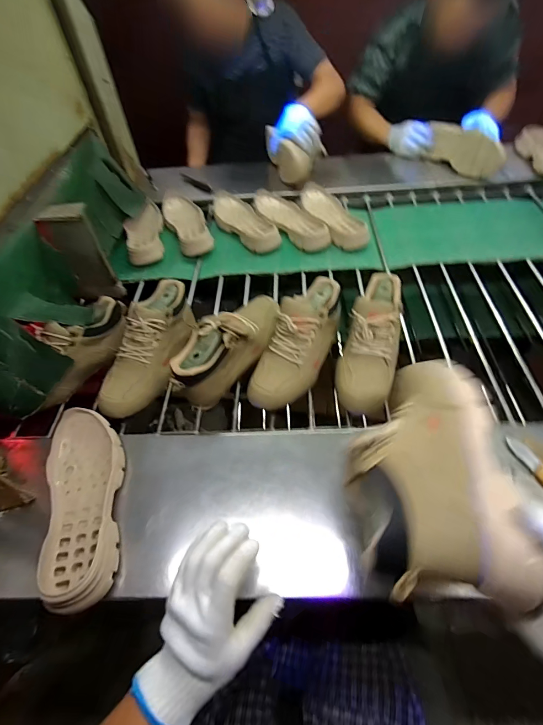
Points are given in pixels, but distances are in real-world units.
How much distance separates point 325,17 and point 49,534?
1.608m

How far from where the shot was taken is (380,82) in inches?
52.38

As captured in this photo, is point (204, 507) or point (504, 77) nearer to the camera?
point (204, 507)

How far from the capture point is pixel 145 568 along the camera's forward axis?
1.637 feet

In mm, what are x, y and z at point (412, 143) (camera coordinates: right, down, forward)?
(462, -717, 1171)

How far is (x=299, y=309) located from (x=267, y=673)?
1.852ft

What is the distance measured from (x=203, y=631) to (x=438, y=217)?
40.14 inches

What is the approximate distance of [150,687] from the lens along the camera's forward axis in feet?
1.147

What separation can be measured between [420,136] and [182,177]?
2.547 ft

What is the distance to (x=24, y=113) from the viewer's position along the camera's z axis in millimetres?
739

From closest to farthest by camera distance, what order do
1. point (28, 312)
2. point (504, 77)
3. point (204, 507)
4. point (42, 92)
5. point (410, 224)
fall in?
1. point (204, 507)
2. point (28, 312)
3. point (42, 92)
4. point (410, 224)
5. point (504, 77)

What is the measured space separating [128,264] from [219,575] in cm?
80.4

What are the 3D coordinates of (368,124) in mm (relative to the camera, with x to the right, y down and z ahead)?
(366, -897, 1350)

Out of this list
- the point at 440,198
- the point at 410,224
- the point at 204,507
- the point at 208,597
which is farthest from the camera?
the point at 440,198

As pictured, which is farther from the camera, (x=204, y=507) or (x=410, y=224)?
(x=410, y=224)

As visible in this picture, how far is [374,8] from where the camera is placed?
1.178m

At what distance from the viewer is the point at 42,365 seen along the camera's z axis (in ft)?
2.087

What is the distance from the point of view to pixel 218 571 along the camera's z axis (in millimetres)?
375

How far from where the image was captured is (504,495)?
1.092 ft

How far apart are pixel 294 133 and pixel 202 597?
1.132 meters

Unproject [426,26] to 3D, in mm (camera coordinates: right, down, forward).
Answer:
(520, -1127, 1199)

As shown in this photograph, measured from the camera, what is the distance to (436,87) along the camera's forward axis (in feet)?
4.307

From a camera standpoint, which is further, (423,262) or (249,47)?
(249,47)
